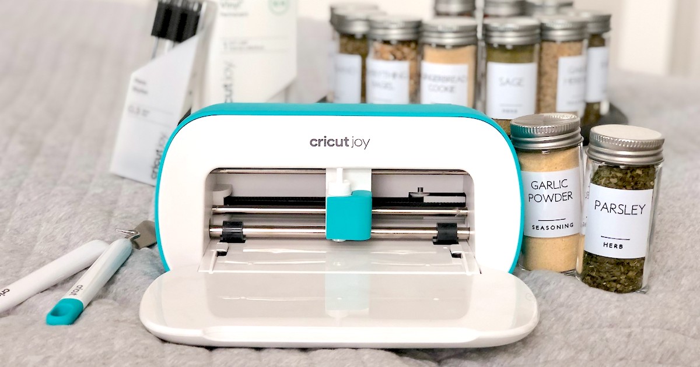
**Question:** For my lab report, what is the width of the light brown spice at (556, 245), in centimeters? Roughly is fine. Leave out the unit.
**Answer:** 3

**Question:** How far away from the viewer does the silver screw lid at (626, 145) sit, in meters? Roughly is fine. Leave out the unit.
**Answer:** 0.63

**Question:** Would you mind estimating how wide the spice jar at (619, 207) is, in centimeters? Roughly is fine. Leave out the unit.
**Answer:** 4

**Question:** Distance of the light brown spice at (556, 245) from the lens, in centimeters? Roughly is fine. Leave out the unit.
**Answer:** 68

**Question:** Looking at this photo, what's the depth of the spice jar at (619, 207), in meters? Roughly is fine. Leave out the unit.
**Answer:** 0.64

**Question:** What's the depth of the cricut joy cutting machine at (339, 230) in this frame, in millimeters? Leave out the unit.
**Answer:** 660

